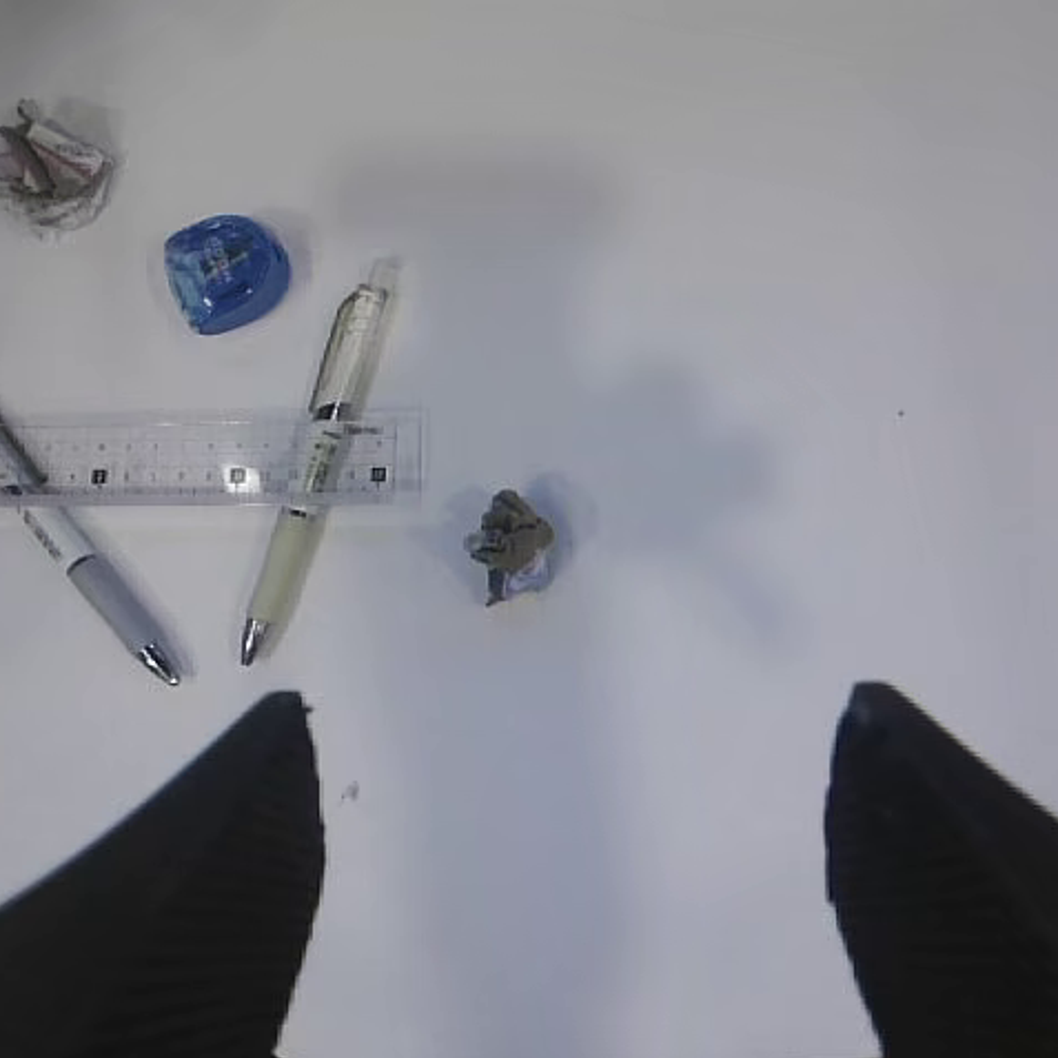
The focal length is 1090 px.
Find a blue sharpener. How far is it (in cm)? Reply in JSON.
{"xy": [229, 271], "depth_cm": 38.3}
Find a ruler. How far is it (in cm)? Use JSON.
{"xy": [100, 460], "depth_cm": 39.3}
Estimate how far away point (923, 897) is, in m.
0.093
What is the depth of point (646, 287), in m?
0.380
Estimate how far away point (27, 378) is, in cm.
40.6
